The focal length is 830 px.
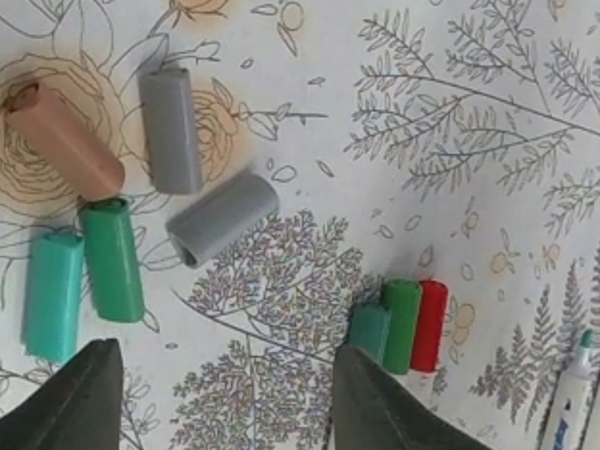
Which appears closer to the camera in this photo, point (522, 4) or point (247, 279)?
point (247, 279)

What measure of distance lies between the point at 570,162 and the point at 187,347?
17.5 cm

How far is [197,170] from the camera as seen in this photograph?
0.209 meters

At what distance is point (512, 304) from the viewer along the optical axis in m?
0.329

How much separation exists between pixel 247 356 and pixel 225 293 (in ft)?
0.078

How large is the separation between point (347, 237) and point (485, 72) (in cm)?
7.5

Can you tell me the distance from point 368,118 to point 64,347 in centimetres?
11.4

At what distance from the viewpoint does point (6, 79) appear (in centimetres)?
18.3

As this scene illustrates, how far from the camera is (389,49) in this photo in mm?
252

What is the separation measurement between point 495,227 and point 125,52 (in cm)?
16.3

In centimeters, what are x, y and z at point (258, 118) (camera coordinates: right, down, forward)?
(-1.2, -2.9, 22.9)

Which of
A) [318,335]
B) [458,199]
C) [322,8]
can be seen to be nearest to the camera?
[322,8]

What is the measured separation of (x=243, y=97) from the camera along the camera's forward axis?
224 mm

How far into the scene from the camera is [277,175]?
0.783ft

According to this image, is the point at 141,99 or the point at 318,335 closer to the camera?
the point at 141,99

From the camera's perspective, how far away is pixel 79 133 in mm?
187

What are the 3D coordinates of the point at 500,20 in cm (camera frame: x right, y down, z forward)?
(6.5, -6.7, 28.0)

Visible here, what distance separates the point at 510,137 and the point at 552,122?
0.024 m

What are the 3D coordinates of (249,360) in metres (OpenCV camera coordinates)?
(-0.016, 0.041, 0.251)

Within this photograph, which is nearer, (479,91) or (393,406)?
(393,406)

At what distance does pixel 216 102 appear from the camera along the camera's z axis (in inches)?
8.64

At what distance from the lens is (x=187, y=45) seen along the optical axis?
20.9 centimetres

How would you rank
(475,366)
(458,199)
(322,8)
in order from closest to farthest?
(322,8) < (458,199) < (475,366)
